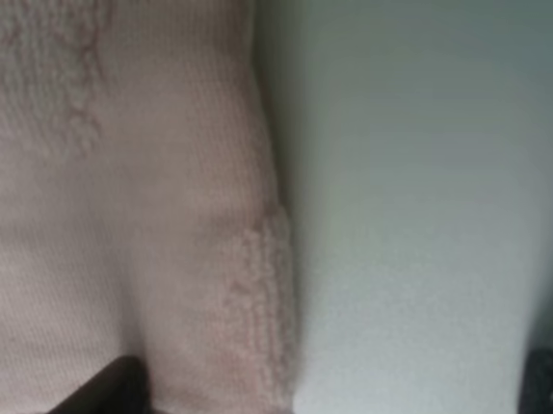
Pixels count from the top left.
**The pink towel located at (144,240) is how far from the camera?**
10.8 cm

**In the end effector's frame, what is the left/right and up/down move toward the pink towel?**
left by 3.4 cm; up by 3.3 cm

